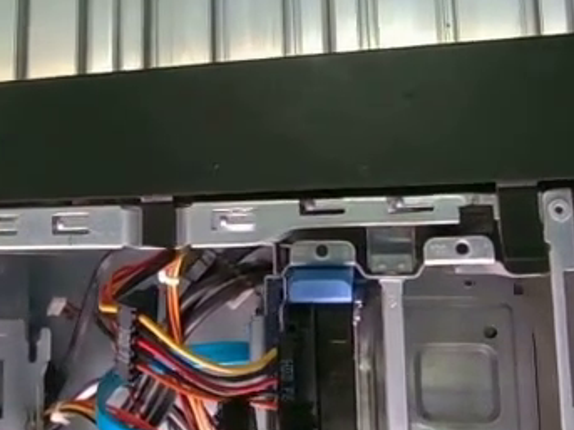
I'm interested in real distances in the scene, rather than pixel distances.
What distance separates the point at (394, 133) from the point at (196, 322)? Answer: 0.140 m
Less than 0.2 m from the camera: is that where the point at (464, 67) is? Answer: Yep
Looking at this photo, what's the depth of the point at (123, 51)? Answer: 0.366 m
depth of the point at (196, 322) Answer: 0.272 m
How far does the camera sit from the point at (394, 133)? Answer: 0.165 m
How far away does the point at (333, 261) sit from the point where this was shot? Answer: 0.180 m
